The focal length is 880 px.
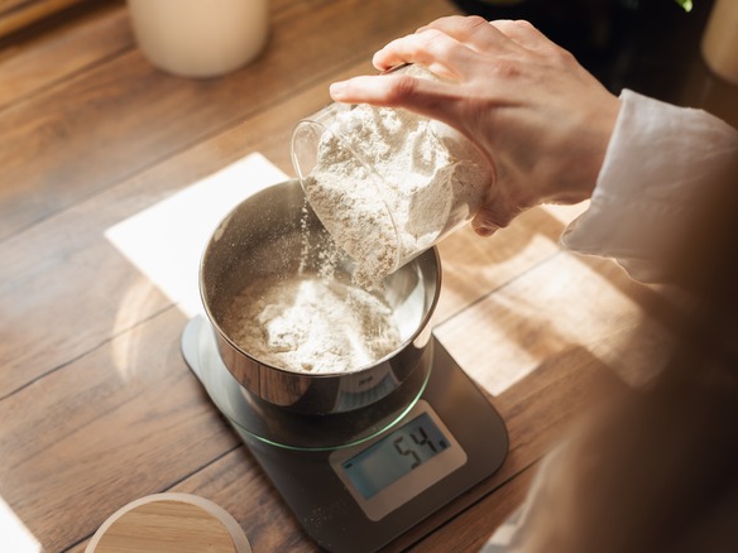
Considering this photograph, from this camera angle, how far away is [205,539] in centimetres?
77

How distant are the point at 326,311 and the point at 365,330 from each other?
4 centimetres

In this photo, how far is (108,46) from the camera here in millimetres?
1240

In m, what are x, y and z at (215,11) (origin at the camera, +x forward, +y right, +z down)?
(1.13, -0.20, -0.34)

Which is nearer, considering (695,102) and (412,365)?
(412,365)

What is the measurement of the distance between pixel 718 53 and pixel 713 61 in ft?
0.07

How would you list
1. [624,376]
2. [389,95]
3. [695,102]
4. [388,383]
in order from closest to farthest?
[624,376]
[389,95]
[388,383]
[695,102]

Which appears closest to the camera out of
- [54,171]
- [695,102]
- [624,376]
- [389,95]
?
[624,376]

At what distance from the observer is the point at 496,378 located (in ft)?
3.15

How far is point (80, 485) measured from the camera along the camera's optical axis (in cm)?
87

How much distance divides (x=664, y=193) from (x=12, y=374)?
69cm

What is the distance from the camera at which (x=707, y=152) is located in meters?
0.61

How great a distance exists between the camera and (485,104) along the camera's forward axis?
0.68 meters

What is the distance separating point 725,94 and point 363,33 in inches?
20.4

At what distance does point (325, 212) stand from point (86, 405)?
13.7 inches

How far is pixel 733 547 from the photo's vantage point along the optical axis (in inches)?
9.8

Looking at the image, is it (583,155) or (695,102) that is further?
(695,102)

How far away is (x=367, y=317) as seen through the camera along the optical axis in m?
0.89

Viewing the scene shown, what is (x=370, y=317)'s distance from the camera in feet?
2.92

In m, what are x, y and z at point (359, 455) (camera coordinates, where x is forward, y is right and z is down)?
(0.86, -0.01, 0.17)

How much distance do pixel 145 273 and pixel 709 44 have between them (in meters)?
0.88

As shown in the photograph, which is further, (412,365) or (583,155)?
(412,365)

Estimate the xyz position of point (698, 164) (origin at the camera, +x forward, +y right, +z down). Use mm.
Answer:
(606, 226, -77)
